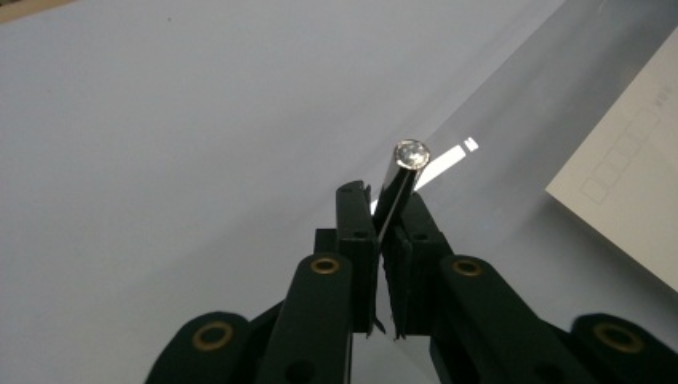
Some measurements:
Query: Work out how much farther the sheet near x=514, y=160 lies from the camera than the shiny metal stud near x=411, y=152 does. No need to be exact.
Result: approximately 89 mm
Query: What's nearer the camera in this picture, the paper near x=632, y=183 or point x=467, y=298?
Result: point x=467, y=298
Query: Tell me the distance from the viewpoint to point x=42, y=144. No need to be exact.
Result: approximately 177 mm
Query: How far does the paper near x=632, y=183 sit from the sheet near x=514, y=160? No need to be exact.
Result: approximately 54 mm
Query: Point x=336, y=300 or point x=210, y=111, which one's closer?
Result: point x=336, y=300
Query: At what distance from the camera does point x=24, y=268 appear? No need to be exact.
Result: approximately 144 mm
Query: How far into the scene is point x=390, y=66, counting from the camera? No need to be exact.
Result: approximately 206 mm
